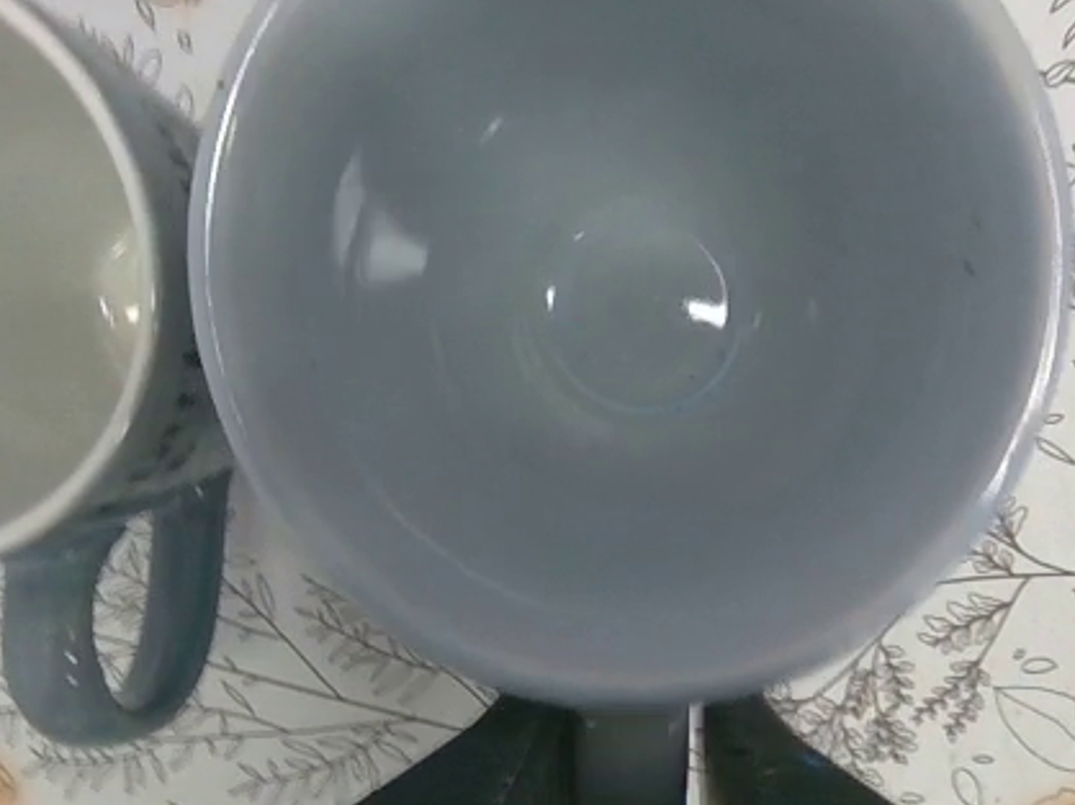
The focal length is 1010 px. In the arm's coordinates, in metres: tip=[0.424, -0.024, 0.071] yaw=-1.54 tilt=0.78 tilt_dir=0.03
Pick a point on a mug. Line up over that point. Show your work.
Mug: pixel (631, 253)
Going straight down, the gripper lands at: (639, 674)
Gap right in the picture ~ -0.001 m
Gap up in the picture ~ 0.059 m
Picture right, in the arm's axes = (cos(yaw), sin(yaw)) = (cos(-1.54), sin(-1.54)) = (0.031, -1.000)
Picture up, in the arm's axes = (-sin(yaw), cos(yaw)) = (1.000, 0.031)
Move = gap right * picture right + gap up * picture up = -0.001 * (0.031, -1.000) + 0.059 * (1.000, 0.031) = (0.059, 0.003) m
New position = tip + move = (0.424, -0.024) + (0.059, 0.003) = (0.483, -0.021) m
Distance to move = sqrt(0.059**2 + 0.003**2) = 0.059 m
Already lined up (within 0.02 m)? 0.059 >= 0.02, so no
